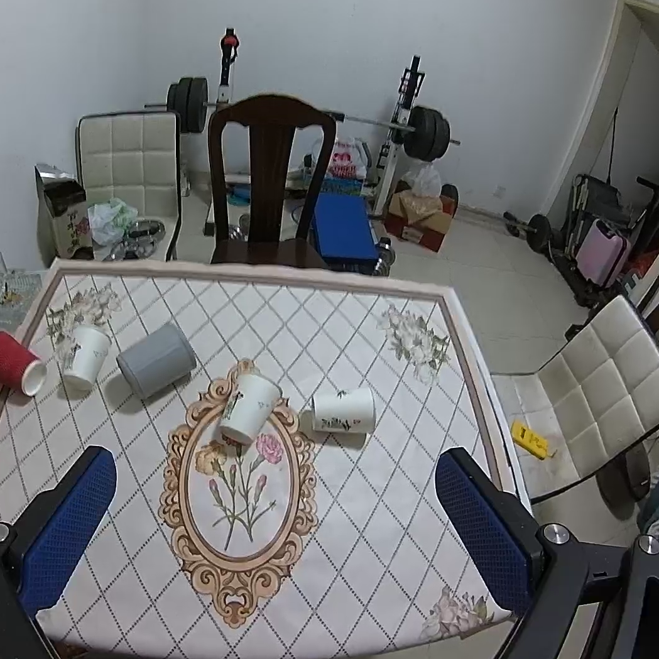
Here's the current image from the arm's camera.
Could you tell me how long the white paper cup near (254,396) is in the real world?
4 inches

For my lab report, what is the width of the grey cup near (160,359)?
3 inches

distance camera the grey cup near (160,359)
22 inches

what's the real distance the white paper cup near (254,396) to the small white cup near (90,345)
11 inches

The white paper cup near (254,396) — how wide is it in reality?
2 inches

